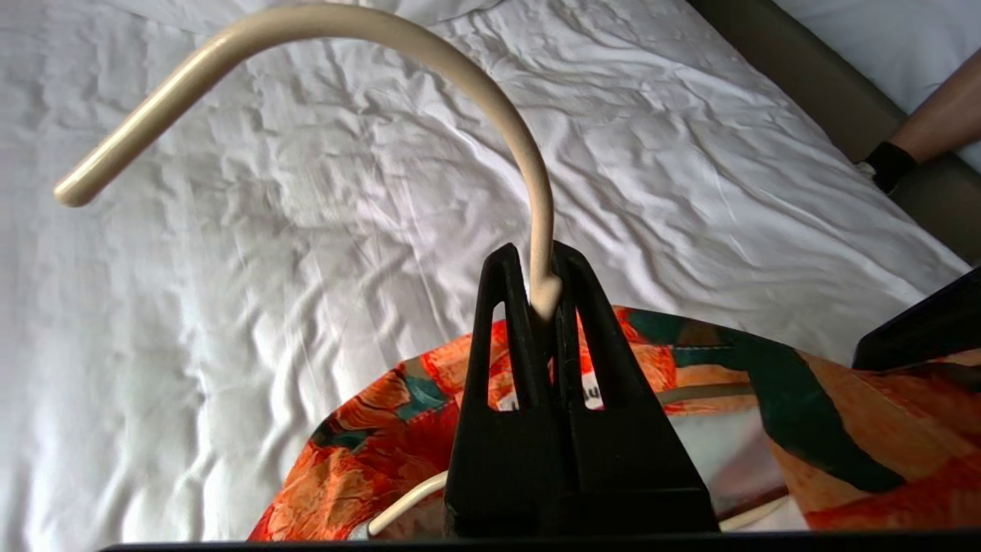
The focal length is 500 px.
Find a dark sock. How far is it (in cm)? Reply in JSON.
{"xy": [890, 165], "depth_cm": 98.1}
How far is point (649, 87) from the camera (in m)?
0.696
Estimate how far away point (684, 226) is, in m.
0.567
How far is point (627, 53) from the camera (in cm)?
73.6
